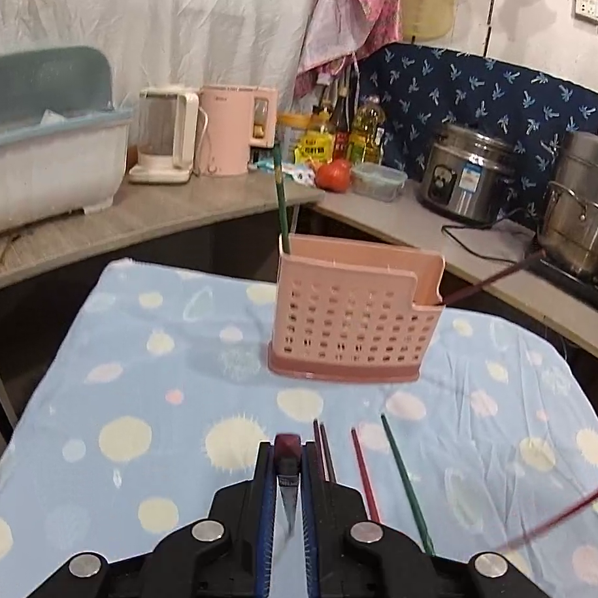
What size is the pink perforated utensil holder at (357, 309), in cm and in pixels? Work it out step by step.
Actual span ≈ 15.9 cm
Edges: (349, 381), (365, 243)
Apparent span = √((365 − 349)² + (381 − 243)²) = 139 px
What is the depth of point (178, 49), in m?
0.797
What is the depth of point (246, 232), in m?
1.069
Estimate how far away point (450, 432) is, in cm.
41.3
